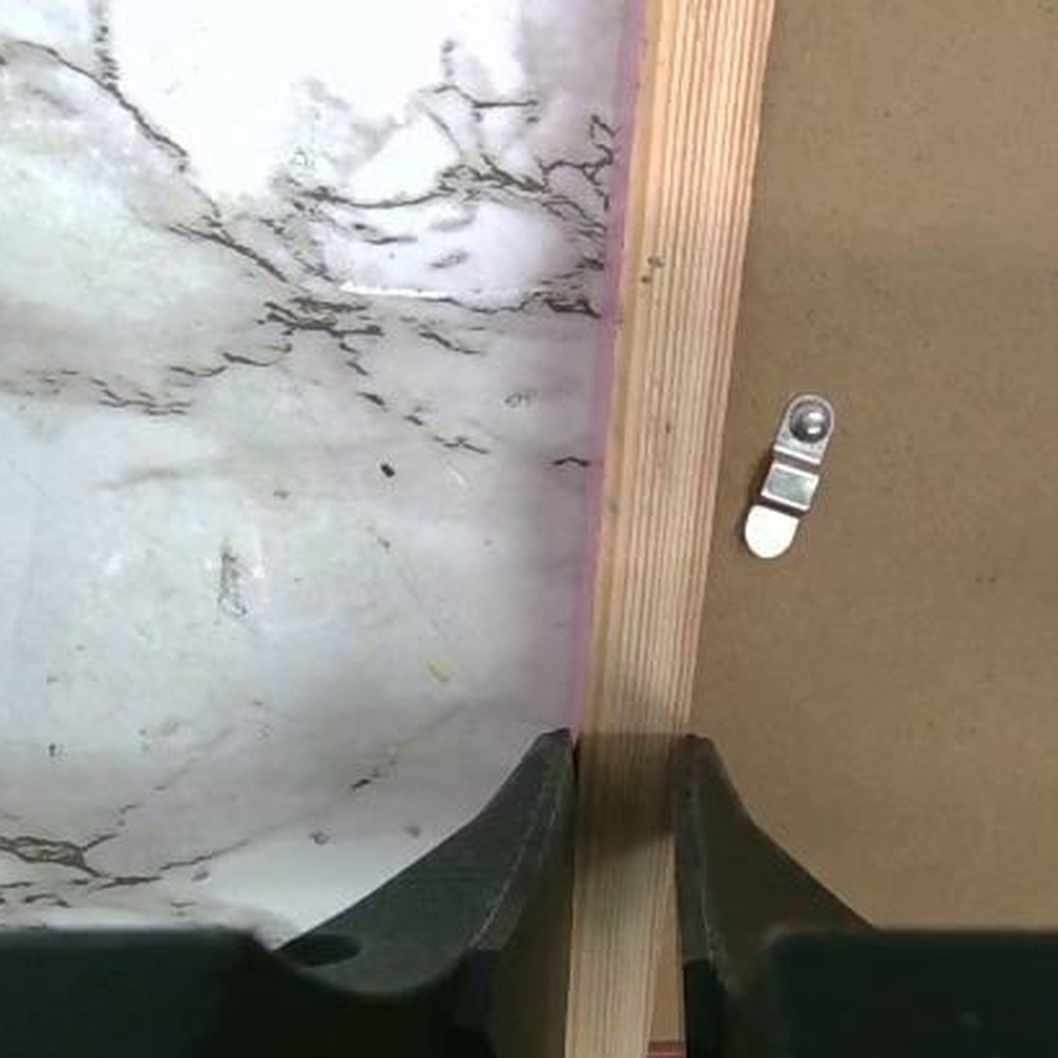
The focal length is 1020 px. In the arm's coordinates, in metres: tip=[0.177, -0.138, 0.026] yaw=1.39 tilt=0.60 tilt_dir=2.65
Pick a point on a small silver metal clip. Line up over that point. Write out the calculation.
Small silver metal clip: at (793, 476)
Where the gripper would land: (628, 760)
Gap right in the image ≈ 0.028 m
Gap up in the image ≈ 0.039 m
Image right, in the arm's axes = (cos(yaw), sin(yaw)) = (cos(1.39), sin(1.39)) = (0.180, 0.984)
Image up, in the arm's axes = (-sin(yaw), cos(yaw)) = (-0.984, 0.180)
Move = gap right · image right + gap up · image up = 0.028 · (0.180, 0.984) + 0.039 · (-0.984, 0.180) = (-0.033, 0.035) m
New position = tip + move = (0.177, -0.138) + (-0.033, 0.035) = (0.144, -0.103) m
Length of the move = √((-0.033)² + 0.035²) = 0.048 m
Lined up already (within 0.02 m)? 0.048 ≥ 0.02, so no
